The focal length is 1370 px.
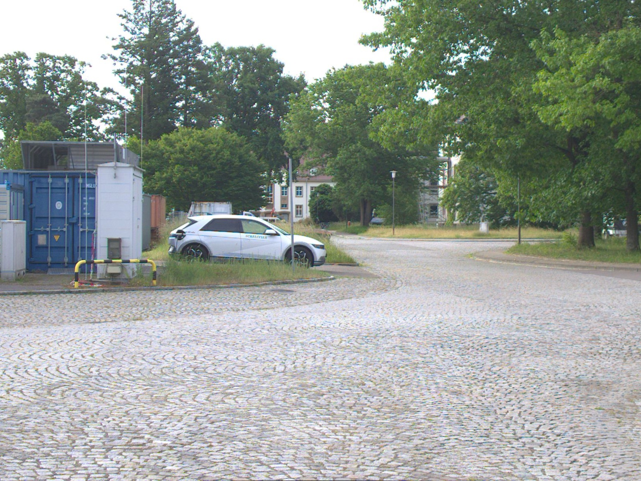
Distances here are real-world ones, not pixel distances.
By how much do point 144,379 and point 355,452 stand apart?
4308 mm

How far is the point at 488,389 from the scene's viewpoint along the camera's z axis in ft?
44.1

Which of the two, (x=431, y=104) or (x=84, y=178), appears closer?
(x=84, y=178)

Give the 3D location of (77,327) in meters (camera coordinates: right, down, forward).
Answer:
(-3.62, 1.28, 20.43)

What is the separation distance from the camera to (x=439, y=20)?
49.9 meters

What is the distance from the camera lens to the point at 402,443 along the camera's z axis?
9.92 meters

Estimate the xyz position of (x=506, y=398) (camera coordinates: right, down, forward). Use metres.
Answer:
(1.72, 1.45, 12.72)

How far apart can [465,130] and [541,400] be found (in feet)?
146

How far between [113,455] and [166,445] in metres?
0.49

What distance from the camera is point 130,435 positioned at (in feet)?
32.4

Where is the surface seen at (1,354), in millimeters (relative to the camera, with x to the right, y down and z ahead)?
(-3511, 1247, 15104)

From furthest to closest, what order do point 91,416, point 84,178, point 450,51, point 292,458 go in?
point 450,51 → point 84,178 → point 91,416 → point 292,458

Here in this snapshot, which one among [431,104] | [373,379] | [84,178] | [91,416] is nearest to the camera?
[91,416]

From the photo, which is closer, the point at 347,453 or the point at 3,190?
the point at 347,453

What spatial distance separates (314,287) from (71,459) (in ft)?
76.4

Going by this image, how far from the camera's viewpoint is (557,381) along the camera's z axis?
14.4m

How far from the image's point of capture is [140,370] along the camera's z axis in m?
14.1

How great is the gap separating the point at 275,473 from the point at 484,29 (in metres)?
42.4

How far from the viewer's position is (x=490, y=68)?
167ft

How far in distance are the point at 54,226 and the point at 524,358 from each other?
20.4 m

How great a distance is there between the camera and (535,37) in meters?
49.5

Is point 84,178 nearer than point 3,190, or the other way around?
point 3,190

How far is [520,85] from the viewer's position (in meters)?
48.8
